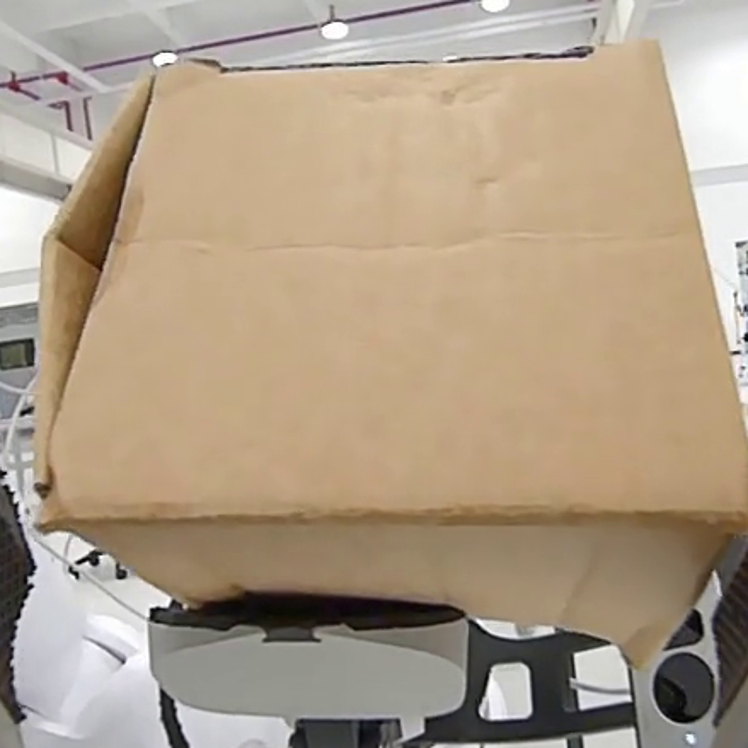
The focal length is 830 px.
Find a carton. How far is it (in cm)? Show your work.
Location: (375, 333)
Edge pixels: (39, 379), (727, 350)
Span in pixels = sqrt((727 - 39)**2 + (379 - 350)**2) = 689 px
Physical span ~ 8.2 cm
Depth = focal length * physical span / span in pixels = 830 * 8.2 / 689 = 9.9 cm
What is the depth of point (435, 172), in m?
0.11
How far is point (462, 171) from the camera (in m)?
0.11
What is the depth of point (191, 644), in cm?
14.8
